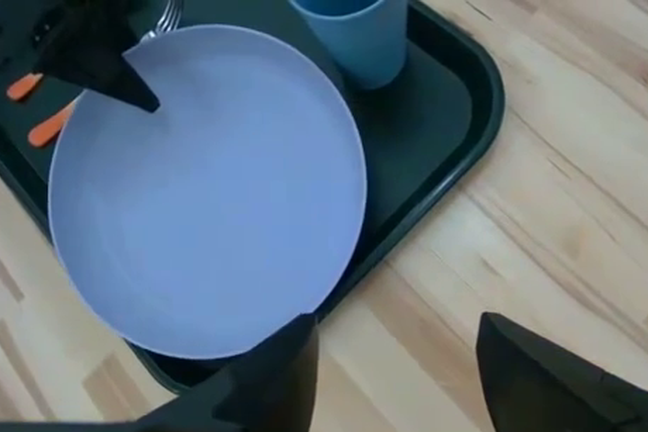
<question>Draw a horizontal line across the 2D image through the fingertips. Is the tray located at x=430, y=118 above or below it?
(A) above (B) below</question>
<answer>A</answer>
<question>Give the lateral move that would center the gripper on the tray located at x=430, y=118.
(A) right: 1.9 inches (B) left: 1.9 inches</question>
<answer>A</answer>
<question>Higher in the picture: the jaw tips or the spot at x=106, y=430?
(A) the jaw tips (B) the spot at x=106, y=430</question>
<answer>A</answer>
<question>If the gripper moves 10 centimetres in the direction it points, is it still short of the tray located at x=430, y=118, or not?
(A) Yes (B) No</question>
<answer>A</answer>
